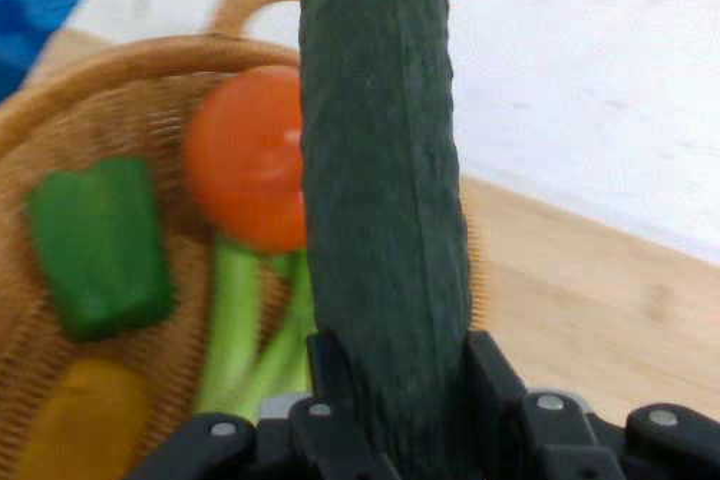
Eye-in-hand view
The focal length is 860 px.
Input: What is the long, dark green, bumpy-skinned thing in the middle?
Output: A cucumber
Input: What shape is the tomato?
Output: Round
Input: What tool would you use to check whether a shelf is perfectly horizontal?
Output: A spirit level
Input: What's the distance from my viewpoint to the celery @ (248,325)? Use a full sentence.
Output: The distance between the lens and the celery @ (248,325) is 17.4 inches.
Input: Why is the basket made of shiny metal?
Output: It isn't; it's woven wicker.
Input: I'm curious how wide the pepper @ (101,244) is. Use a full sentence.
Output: The width of the pepper @ (101,244) is 2.4 inches.
